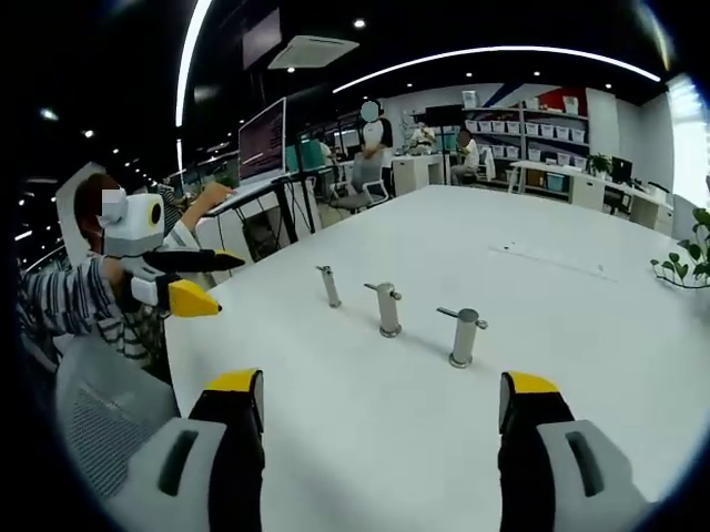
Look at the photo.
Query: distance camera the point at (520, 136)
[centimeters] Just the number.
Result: 348.9
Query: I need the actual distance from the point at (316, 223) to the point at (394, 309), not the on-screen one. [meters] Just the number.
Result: 2.125
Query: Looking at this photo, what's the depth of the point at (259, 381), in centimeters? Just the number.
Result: 9.7
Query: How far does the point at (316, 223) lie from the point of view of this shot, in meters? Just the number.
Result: 2.246
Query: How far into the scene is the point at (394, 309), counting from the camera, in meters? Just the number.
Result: 0.258
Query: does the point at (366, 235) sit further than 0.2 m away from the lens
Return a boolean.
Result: true
